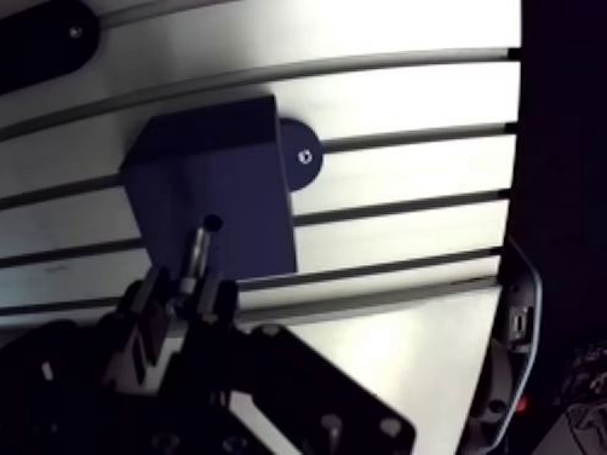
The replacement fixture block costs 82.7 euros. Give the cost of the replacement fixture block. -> 82.7 euros
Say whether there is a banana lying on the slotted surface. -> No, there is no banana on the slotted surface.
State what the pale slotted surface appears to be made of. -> Metal, possibly aluminium
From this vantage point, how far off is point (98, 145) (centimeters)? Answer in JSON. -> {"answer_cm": 26.7}
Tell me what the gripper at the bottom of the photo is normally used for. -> Grasping and holding objects
